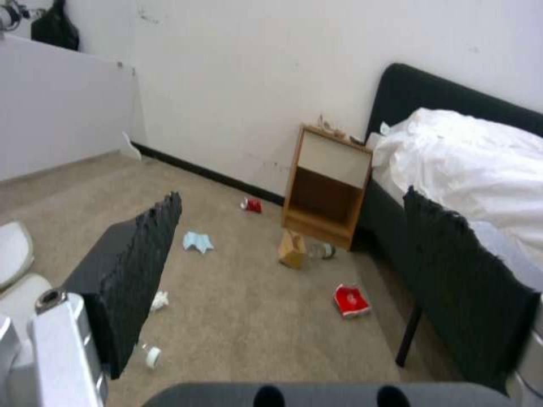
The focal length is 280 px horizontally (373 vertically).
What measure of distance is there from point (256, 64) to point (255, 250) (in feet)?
3.018

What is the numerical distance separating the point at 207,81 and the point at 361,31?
95.6 centimetres

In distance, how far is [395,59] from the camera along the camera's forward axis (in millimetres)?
1612

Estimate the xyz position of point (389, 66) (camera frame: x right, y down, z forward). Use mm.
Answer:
(690, -600, 1602)

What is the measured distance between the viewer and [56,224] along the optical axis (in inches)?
36.74

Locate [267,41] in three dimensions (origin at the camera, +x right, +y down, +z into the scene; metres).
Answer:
(-0.025, -0.732, 1.651)

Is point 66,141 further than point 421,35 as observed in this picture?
No

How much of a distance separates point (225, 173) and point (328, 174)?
69.9 cm

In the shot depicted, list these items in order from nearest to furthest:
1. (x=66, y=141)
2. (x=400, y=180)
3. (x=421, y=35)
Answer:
(x=400, y=180), (x=66, y=141), (x=421, y=35)

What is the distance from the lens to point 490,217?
61.5cm

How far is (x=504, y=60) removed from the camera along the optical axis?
1.563 meters

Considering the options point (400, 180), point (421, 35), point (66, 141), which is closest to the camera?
point (400, 180)

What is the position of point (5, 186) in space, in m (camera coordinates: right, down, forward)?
(-1.002, -0.045, 1.026)

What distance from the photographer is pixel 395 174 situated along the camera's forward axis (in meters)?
1.099

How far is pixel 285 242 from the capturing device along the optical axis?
1.251m

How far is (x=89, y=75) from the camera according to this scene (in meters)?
1.336

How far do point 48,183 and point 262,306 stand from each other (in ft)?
3.244

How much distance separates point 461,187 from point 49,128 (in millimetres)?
1538

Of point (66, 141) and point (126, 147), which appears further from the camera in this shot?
point (126, 147)

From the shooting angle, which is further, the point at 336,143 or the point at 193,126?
the point at 193,126

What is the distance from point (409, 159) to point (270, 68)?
0.971m

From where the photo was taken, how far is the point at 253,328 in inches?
32.48

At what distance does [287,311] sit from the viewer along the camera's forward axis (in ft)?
3.073
